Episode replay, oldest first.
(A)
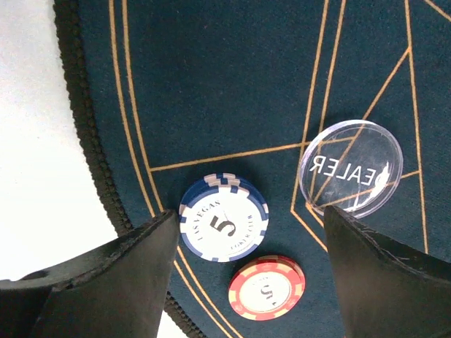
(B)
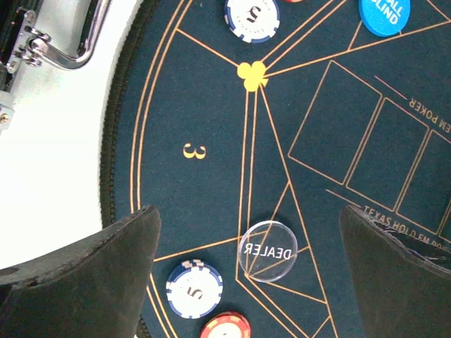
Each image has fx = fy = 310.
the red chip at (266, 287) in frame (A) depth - 0.17 metres.
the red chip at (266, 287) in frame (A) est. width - 0.04 metres.
